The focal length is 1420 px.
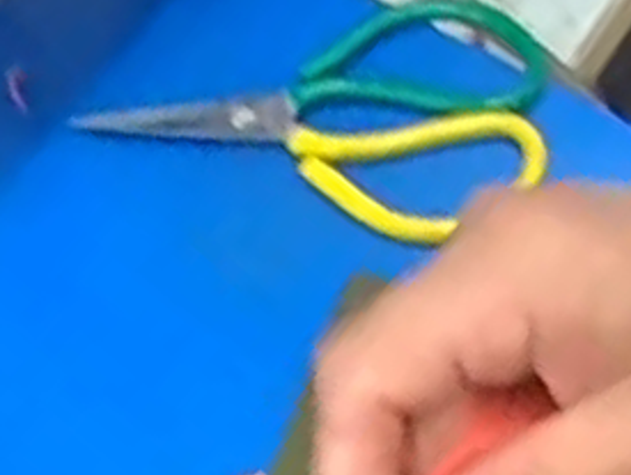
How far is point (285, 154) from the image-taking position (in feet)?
1.961

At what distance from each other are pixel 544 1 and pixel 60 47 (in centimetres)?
23.7

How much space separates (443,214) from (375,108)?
0.180 feet

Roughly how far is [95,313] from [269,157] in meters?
0.107

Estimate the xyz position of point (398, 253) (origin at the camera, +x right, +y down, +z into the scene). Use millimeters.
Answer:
(33, 6, 567)

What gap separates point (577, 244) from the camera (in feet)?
0.940

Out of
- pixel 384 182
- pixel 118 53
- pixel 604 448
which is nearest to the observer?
pixel 604 448

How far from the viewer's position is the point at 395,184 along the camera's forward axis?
0.578m

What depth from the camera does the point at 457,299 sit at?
287mm

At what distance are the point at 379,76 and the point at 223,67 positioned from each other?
108 millimetres

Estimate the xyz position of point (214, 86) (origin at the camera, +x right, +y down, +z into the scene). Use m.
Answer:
(-0.047, -0.071, 0.672)

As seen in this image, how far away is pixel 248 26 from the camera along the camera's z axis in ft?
2.162

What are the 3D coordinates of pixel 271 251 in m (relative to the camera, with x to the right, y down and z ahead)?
(-0.018, 0.006, 0.595)

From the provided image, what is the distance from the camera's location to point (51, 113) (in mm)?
700

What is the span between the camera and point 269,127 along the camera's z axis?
59.9 centimetres

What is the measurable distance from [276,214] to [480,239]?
313 mm

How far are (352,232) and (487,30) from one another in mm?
110

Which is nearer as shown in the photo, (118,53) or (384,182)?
(384,182)

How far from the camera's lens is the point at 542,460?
11.55 inches

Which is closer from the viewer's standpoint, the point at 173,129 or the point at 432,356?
the point at 432,356

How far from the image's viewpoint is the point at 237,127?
0.602m

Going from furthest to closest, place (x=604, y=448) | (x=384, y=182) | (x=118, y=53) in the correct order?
(x=118, y=53), (x=384, y=182), (x=604, y=448)
